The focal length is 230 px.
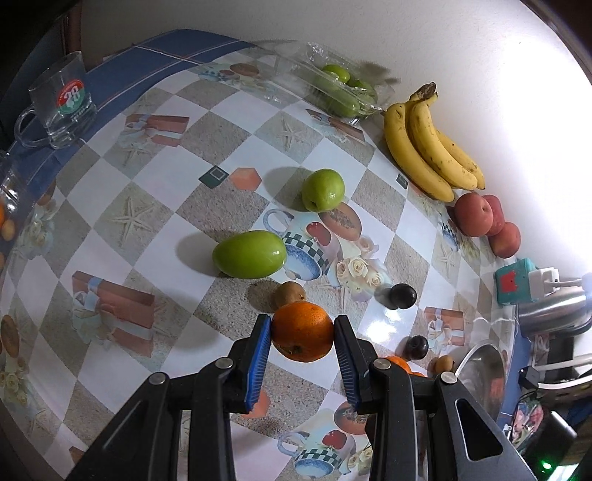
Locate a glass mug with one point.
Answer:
(63, 104)

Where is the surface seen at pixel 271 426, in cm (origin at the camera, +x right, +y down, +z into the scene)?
(-2.4, 13.9, 15.3)

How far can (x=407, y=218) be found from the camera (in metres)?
0.265

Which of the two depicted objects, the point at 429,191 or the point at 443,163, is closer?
the point at 443,163

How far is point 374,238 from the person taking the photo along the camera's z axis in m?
0.241

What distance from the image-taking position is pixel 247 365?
0.074 meters

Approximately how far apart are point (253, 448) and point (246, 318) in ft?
0.385

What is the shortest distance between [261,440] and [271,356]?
7.8 cm

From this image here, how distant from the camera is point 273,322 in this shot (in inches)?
4.68

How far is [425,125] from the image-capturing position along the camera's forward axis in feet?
0.800

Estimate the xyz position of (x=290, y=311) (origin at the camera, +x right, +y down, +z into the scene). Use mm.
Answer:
(-5, 27, 118)

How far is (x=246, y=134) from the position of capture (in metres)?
0.223

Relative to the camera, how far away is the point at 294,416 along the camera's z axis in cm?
16.2

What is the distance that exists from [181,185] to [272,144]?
11.0 centimetres

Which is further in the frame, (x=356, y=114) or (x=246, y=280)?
(x=356, y=114)

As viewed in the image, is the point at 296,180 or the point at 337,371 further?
the point at 296,180

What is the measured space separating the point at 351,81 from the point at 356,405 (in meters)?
0.433

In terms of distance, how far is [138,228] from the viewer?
0.535ft
